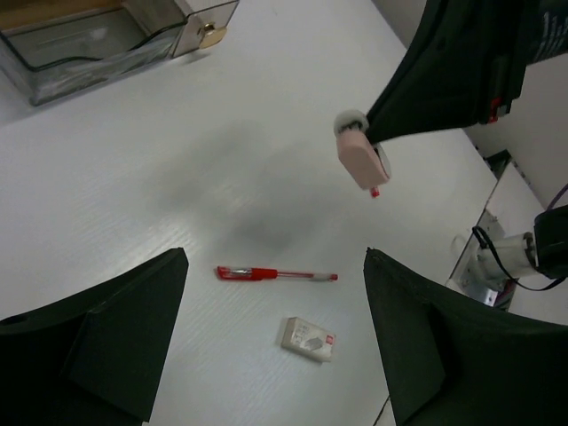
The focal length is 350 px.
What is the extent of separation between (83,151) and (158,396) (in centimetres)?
22.5

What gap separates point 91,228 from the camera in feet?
0.983

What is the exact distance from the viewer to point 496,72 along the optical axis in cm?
22.7

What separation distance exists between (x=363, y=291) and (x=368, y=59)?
41.6 centimetres

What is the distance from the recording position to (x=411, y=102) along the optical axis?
0.255 metres

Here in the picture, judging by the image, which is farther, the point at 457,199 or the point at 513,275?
the point at 457,199

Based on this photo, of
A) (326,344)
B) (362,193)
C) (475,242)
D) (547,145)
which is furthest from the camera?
(547,145)

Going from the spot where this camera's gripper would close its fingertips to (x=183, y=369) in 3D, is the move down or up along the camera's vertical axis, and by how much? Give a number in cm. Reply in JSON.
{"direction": "down", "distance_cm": 11.7}

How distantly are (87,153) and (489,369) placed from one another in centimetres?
34.9

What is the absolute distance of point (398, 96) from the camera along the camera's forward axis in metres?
0.252

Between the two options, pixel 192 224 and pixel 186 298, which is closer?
pixel 186 298

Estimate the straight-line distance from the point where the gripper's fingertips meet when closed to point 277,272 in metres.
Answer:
0.230

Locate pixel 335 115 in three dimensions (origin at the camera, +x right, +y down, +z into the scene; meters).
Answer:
(0.071, -0.145, 0.517)

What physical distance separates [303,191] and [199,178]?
13.3cm

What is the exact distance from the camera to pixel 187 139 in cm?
37.6

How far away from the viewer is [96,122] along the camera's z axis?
33.1 centimetres

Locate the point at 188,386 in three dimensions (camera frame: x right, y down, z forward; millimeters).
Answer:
(-85, 149, 298)

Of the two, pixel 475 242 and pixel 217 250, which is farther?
pixel 475 242

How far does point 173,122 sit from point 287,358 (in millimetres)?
277

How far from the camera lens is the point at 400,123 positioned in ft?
0.873

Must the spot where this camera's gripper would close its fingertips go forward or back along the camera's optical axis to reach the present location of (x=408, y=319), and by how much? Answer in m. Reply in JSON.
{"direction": "back", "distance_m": 0.055}

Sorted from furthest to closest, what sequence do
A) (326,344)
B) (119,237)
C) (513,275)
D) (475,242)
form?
(475,242) → (513,275) → (326,344) → (119,237)

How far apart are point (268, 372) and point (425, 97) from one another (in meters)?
0.282

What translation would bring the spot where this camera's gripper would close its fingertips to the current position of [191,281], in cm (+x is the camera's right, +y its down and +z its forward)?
(-8.4, 4.6, 18.0)

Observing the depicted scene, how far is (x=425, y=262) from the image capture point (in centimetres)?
51.4

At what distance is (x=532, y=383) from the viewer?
0.051 metres

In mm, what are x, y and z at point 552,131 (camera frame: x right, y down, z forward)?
(542, -167, 704)
